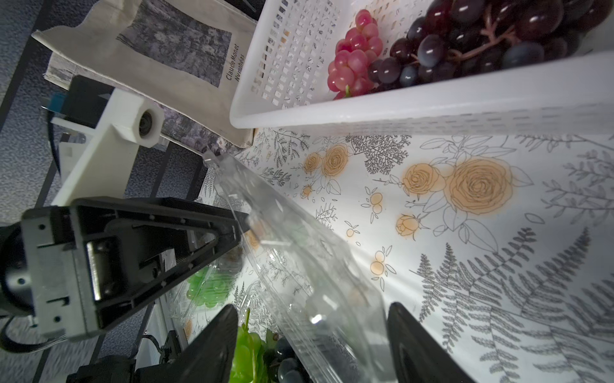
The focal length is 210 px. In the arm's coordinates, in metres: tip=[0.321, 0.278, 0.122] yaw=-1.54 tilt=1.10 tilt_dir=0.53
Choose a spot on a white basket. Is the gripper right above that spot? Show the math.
White basket: pixel (557, 96)
Where the gripper would land: (409, 309)
Gap right in the picture ≈ 0.095 m
Gap up in the picture ≈ 0.057 m
Picture right, in the arm's axes = (cos(yaw), sin(yaw)) = (cos(-1.54), sin(-1.54)) = (0.031, -1.000)
Picture up, in the arm's axes = (-sin(yaw), cos(yaw)) = (1.000, 0.031)
Move = gap right × picture right + gap up × picture up = 0.095 × (0.031, -1.000) + 0.057 × (1.000, 0.031) = (0.060, -0.093) m
New position = tip + move = (0.321, 0.278) + (0.060, -0.093) = (0.381, 0.185) m
Distance to move = √(0.060² + (-0.093)²) = 0.111 m
Lined up (within 0.02 m)? 0.111 ≥ 0.02, so no
